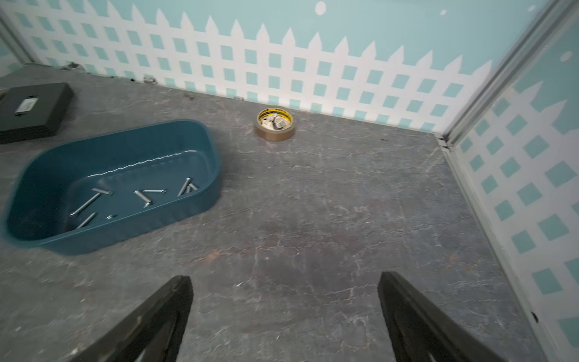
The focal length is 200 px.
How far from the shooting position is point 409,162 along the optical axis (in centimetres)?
43.6

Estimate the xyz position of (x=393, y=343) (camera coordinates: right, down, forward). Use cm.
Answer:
(4.6, 6.7, 8.6)

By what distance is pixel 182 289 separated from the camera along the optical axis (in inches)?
3.57

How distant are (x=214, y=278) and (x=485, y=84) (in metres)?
0.638

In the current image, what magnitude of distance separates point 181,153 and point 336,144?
1.053 ft

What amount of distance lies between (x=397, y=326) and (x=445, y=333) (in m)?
0.026

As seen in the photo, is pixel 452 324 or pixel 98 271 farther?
pixel 98 271

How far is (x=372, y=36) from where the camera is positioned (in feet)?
1.387

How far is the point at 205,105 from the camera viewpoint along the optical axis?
0.501 meters

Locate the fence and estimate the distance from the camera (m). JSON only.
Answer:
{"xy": [282, 72], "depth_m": 0.502}

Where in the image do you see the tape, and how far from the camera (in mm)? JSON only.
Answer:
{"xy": [274, 126], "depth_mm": 452}

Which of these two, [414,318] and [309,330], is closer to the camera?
[414,318]

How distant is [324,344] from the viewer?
0.235 m

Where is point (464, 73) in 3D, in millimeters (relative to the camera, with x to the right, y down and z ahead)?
(391, -206, 440)

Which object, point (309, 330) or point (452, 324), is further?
point (309, 330)

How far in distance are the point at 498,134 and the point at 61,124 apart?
0.919 metres

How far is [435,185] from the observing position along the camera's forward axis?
0.401 meters

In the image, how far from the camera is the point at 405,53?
434mm

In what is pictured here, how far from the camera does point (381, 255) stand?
0.304 metres
